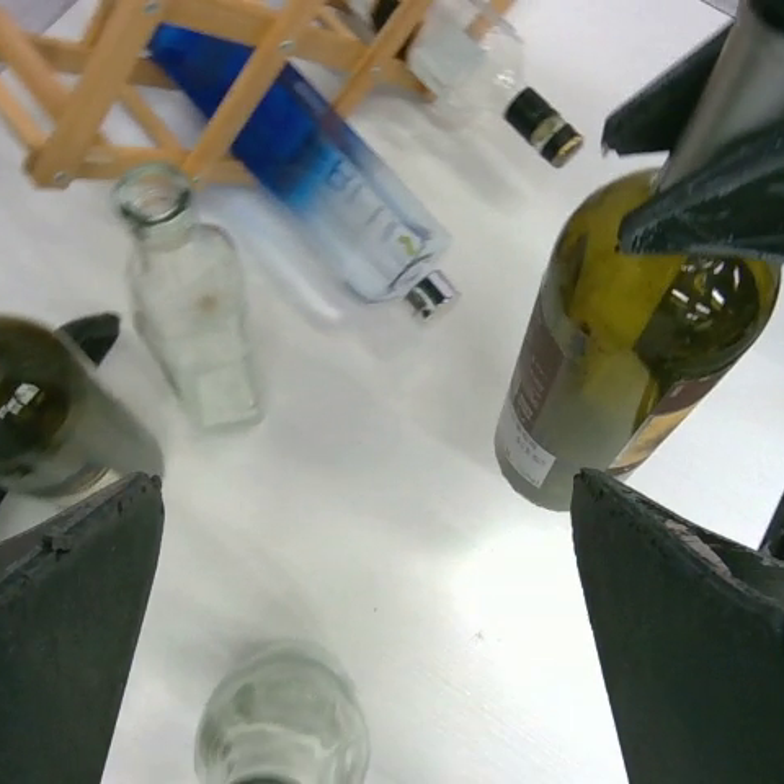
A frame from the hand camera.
To be in line with the wine rack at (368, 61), the fingertips should slide 2 mm right.
Along the gripper's pointing direction, the wine rack lies ahead of the fingertips by 415 mm.
